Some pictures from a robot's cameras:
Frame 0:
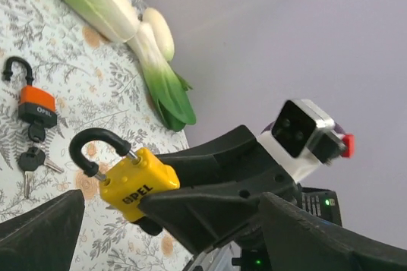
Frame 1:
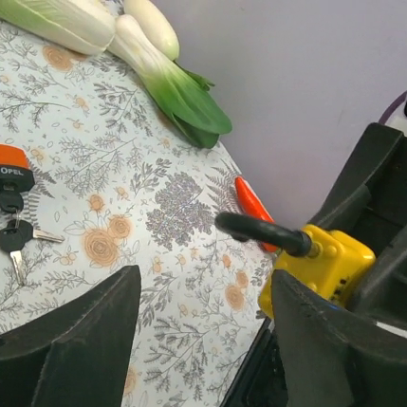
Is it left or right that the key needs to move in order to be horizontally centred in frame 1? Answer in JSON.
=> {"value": "right"}
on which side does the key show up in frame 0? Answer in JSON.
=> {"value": "left"}
